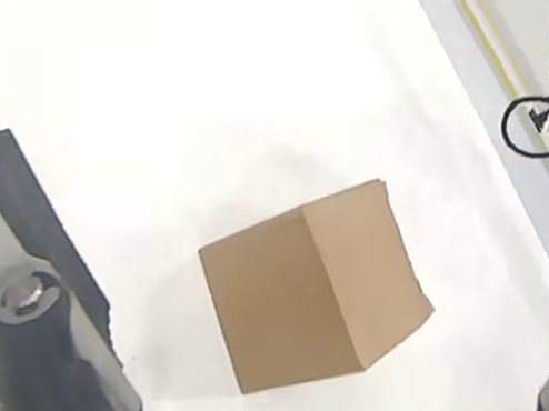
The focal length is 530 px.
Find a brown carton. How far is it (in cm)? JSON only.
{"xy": [317, 289], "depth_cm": 24.5}
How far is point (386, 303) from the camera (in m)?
0.266
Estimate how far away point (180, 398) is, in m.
0.247
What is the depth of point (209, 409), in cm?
25.6
